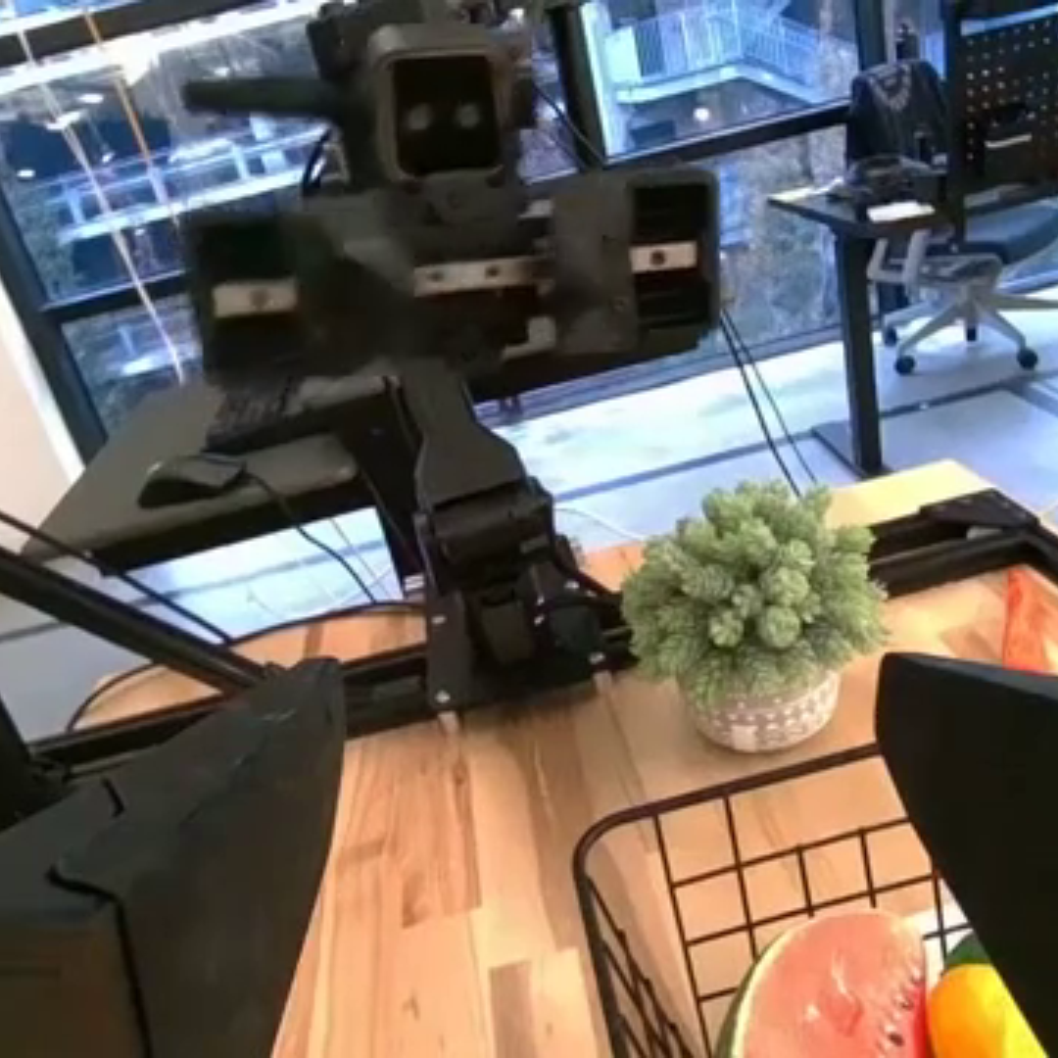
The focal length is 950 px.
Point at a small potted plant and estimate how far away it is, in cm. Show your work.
Location: (750, 601)
Endpoints: (676, 689), (857, 526)
Size in the image = √((857 - 676)² + (689 - 526)²) = 244 px
Physical size ≈ 13.5 cm
Distance from the camera = focal length · physical size / size in the image = 950 · 13.5 / 244 = 52.6 cm
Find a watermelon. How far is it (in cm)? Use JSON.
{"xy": [833, 985], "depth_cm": 31.9}
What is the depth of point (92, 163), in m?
3.268
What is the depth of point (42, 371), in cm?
343.9
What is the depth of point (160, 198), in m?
3.336
